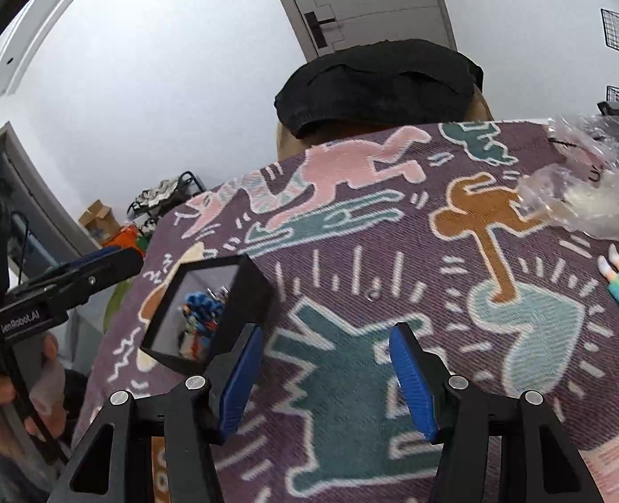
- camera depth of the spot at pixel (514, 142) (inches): 12
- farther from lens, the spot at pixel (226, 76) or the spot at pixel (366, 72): spot at pixel (226, 76)
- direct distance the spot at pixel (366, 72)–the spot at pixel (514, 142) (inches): 14
